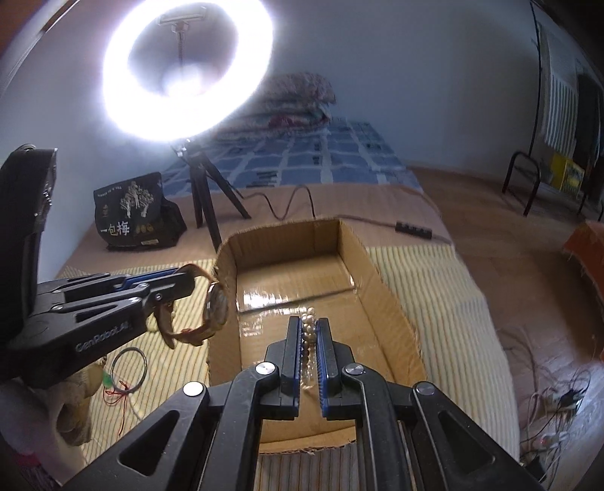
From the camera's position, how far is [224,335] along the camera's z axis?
22.1 centimetres

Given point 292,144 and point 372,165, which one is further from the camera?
point 292,144

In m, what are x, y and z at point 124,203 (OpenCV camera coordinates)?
(-0.373, -0.122, 0.365)

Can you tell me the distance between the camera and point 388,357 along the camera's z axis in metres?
0.219

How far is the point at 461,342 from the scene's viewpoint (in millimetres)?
227

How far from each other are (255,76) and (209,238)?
0.301m

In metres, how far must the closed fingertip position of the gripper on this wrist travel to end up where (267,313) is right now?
0.159

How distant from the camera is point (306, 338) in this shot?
11.9 centimetres

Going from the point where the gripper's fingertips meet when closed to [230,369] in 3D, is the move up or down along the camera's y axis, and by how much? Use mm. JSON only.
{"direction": "down", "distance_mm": 69}

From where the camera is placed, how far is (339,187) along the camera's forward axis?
520 millimetres

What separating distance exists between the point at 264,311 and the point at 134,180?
363mm

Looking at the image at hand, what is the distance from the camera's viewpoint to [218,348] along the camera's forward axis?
0.201 metres

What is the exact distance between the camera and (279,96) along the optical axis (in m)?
0.830

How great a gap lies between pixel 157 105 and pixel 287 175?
0.429m

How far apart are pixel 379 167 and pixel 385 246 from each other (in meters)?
0.411

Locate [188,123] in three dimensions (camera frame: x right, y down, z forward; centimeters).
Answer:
(-16.8, -20.2, 26.4)

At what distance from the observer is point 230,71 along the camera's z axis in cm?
22.1

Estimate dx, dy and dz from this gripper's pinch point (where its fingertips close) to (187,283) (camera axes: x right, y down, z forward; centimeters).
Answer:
(-8.9, -2.0, 3.2)

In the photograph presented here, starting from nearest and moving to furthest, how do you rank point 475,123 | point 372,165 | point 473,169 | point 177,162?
point 372,165
point 177,162
point 475,123
point 473,169

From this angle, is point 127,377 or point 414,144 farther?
point 414,144

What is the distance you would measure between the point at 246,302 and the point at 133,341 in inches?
7.33

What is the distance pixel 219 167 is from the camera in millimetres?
747

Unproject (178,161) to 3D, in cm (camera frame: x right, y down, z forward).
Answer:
(-62.1, -49.9, 95.8)

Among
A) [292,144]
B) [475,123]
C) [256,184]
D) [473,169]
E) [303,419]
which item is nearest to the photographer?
[303,419]

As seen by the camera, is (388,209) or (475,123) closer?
(388,209)

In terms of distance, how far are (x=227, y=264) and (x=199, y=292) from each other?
0.068 metres

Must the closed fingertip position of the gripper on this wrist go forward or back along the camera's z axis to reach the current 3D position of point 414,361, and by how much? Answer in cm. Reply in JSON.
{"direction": "forward", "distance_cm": 4.6}
